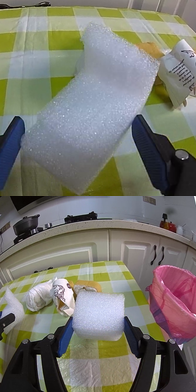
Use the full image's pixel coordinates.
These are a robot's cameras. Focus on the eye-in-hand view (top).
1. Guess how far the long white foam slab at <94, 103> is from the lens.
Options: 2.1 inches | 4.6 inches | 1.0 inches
4.6 inches
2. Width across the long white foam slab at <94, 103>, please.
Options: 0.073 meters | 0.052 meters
0.052 meters
